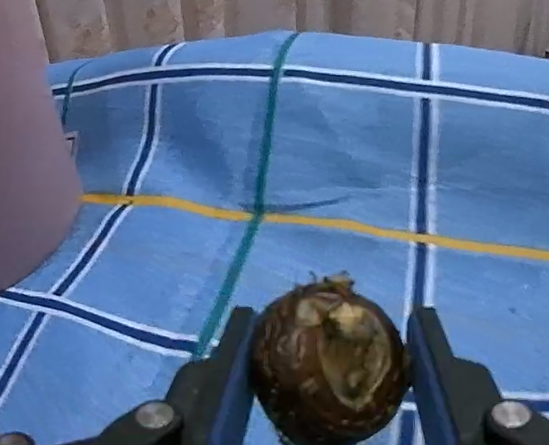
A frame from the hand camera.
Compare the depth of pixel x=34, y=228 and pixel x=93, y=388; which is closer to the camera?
pixel x=93, y=388
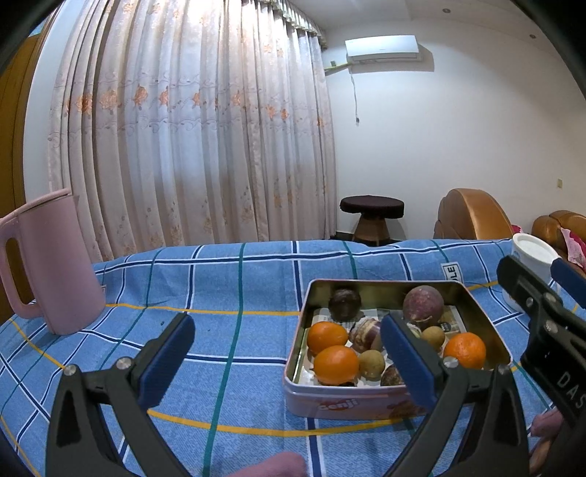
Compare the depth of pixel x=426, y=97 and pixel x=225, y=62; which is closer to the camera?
pixel x=225, y=62
